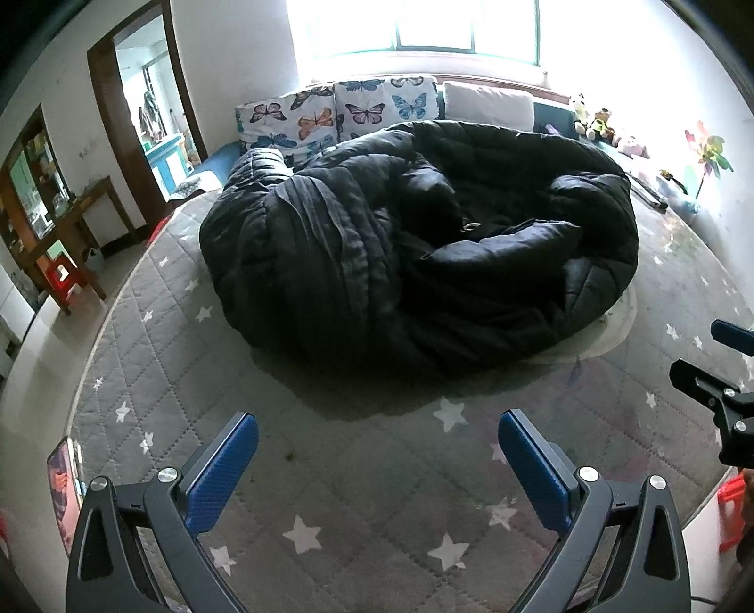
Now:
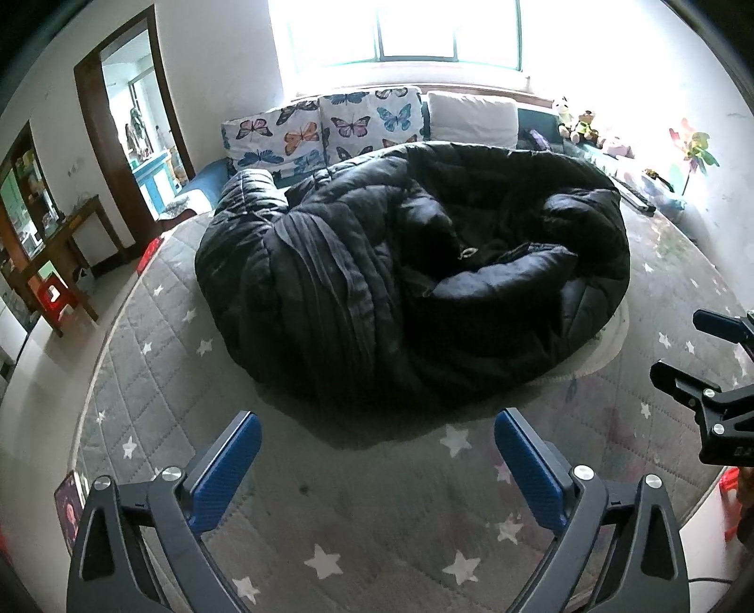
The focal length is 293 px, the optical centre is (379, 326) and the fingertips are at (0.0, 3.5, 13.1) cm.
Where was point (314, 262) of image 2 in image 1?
[310, 218]
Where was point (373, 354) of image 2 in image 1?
[365, 311]
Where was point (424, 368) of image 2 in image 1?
[420, 334]
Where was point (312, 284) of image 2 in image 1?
[306, 238]
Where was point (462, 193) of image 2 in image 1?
[469, 170]
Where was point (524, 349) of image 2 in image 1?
[526, 323]
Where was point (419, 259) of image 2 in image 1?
[420, 227]
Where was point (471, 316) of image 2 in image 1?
[471, 282]
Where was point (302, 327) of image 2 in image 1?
[295, 282]
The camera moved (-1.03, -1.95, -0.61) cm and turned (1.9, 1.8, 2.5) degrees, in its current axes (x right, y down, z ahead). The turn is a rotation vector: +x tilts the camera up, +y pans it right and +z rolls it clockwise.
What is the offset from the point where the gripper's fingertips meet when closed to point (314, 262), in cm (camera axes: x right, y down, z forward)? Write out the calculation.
Match in image 1: (310, 218)
Lens distortion: too large to triangulate
Estimated depth ≈ 18.3 cm
Right of the camera ≈ -4.2 cm
Down from the camera ≈ -4.2 cm
Offset = (right, down, depth) − fingertips = (-4.2, -4.2, 18.3) − (0.0, 3.5, 13.1) = (-4.2, -7.7, 5.2) cm
Is that point where the fingertips would close? no
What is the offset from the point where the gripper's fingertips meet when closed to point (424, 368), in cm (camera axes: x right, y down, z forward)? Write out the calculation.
Match in image 1: (420, 334)
Lens distortion: small
With the camera's turn undone = (420, 334) rotated by (-1.9, -1.8, -2.5) degrees = (411, 342)
Disparity in y = 342 − 368 = -26 px
Pixels from centre = 342 − 326 = 16 px
Depth = (focal length × move down − pixels from centre × move ahead) ÷ disparity = (293 × (-1.95) − 16 × (-0.61)) ÷ (-26) = (-571.35 − (-9.76)) ÷ (-26) = -561.59 ÷ (-26) = 21.6 cm
Right of the camera = (x − centre x) × depth ÷ focal length = (424 − 379) × 21.6 ÷ 293 = 3.3 cm
Down from the camera = (y − centre y) × depth ÷ focal length = (368 − 326) × 21.6 ÷ 293 = 3.1 cm
Offset = (right, down, depth) − fingertips = (3.3, 3.1, 21.6) − (0.0, 3.5, 13.1) = (3.3, -0.4, 8.5) cm
Is that point where the fingertips would close? no
